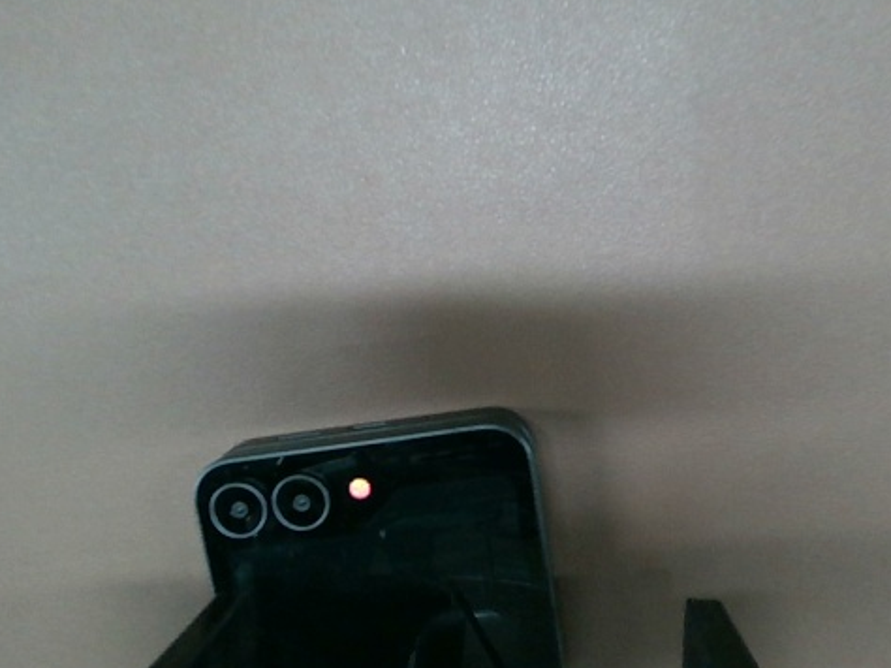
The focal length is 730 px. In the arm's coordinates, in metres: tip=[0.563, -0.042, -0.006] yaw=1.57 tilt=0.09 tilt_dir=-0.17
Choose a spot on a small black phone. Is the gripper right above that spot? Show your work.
Small black phone: at (384, 546)
Spot straight below the gripper: (471, 615)
Offset right in the image ≈ -0.015 m
Offset up in the image ≈ 0.025 m
Image right, in the arm's axes = (cos(yaw), sin(yaw)) = (cos(1.57), sin(1.57)) = (0.001, 1.000)
Image up, in the arm's axes = (-sin(yaw), cos(yaw)) = (-1.000, 0.001)
Move = offset right × image right + offset up × image up = -0.015 × (0.001, 1.000) + 0.025 × (-1.000, 0.001) = (-0.025, -0.015) m
Target = tip + move = (0.563, -0.042) + (-0.025, -0.015) = (0.538, -0.057) m
Length of the move = √((-0.025)² + (-0.015)²) = 0.029 m
Lined up (within 0.02 m)? 0.029 ≥ 0.02, so no
